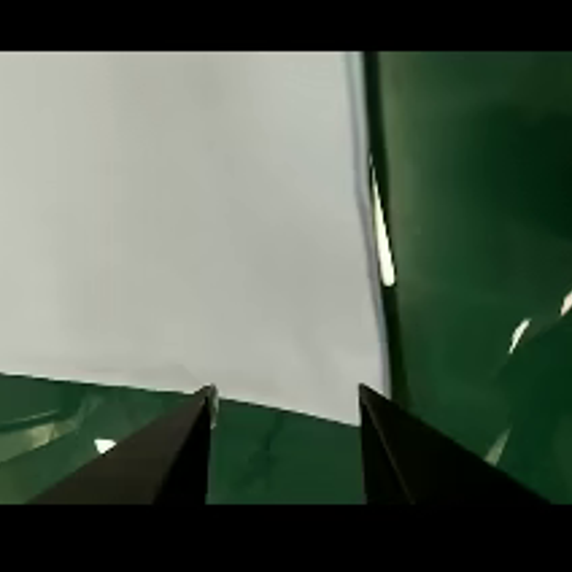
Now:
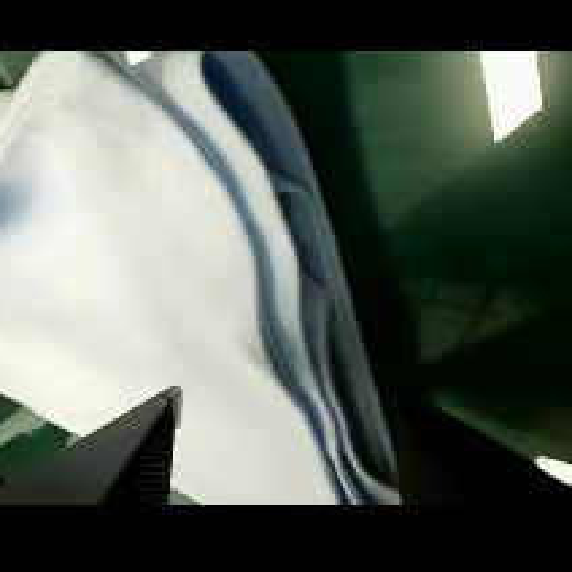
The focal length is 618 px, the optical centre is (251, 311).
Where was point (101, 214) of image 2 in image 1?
out of view
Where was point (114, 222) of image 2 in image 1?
out of view
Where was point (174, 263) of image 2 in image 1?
out of view
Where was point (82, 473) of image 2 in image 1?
on the gripper
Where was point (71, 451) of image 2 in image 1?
on the gripper
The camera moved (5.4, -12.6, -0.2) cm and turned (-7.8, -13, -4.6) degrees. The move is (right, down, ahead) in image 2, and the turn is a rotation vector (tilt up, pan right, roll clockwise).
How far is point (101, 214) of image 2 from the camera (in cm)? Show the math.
Same point in image 1: out of view, so can't triangulate
Estimated depth ≈ 19.8 cm
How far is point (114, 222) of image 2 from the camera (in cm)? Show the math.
Same point in image 1: out of view, so can't triangulate
Estimated depth ≈ 19.6 cm
